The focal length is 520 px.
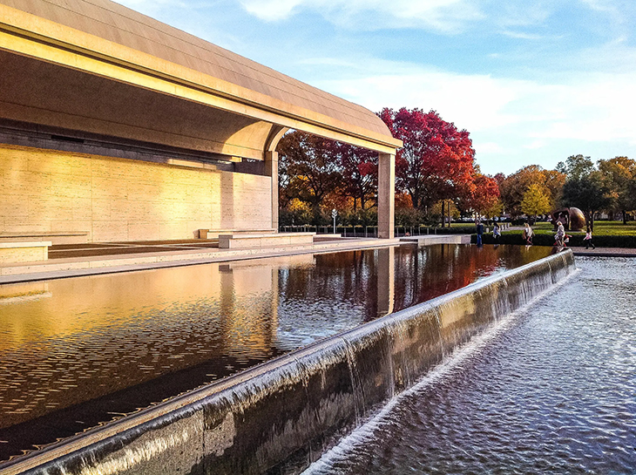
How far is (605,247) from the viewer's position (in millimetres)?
27594

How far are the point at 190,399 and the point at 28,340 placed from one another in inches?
133

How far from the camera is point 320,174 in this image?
4572 centimetres

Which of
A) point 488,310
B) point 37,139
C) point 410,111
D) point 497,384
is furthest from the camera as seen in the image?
point 410,111

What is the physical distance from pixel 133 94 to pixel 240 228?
1020 centimetres

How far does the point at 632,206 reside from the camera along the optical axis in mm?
53750

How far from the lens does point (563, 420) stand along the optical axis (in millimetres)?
4977

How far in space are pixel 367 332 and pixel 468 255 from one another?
15.2 m

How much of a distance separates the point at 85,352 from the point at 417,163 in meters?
38.4

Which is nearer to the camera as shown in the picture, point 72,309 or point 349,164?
point 72,309

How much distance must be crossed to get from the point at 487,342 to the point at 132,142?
21137 mm

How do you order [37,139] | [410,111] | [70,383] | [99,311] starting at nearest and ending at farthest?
[70,383] → [99,311] → [37,139] → [410,111]

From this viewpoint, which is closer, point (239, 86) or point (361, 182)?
point (239, 86)

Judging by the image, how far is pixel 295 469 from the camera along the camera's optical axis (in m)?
4.19

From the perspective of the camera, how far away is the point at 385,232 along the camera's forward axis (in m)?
28.5

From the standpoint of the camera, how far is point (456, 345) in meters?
7.76

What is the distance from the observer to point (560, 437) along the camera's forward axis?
4637mm

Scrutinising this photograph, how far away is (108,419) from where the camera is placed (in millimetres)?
3596

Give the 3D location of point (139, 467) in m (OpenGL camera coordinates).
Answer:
(-1.03, -1.33, -3.00)

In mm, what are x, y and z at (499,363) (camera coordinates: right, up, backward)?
(2390, -1662, -6832)

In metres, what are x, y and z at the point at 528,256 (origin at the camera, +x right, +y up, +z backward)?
(7.73, -0.70, -19.08)

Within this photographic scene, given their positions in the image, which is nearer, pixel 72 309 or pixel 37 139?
pixel 72 309

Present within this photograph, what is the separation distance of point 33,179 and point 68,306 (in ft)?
48.3
